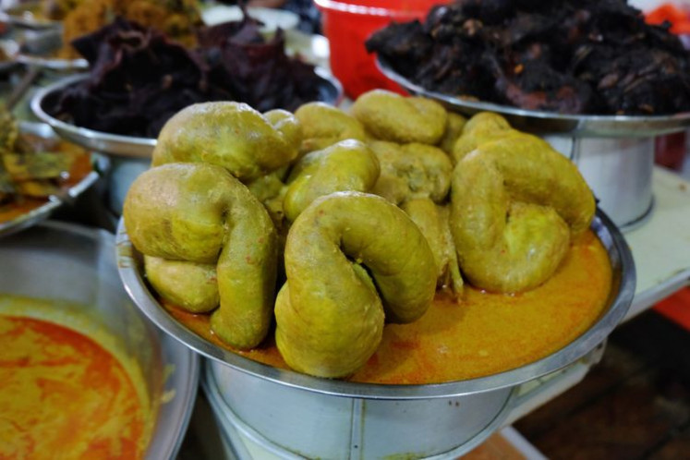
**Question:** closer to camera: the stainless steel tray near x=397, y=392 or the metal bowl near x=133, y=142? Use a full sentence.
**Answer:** Of the stainless steel tray near x=397, y=392 and the metal bowl near x=133, y=142, the camera is closer to the stainless steel tray.

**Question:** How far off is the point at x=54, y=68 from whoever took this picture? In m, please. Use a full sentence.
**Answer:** From the viewpoint of this photo, the point at x=54, y=68 is 1.287 metres away.

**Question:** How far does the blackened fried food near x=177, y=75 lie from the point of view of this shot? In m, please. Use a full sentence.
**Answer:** From the lens, the blackened fried food near x=177, y=75 is about 1.040 metres away.

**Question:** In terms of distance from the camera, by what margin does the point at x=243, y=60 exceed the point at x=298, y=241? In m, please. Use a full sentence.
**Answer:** With the point at x=298, y=241 set to zero depth, the point at x=243, y=60 sits at 0.488 metres.

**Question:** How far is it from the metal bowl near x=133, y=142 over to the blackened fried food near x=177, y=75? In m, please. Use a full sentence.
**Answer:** The actual distance between the metal bowl near x=133, y=142 and the blackened fried food near x=177, y=75 is close to 0.156 metres.

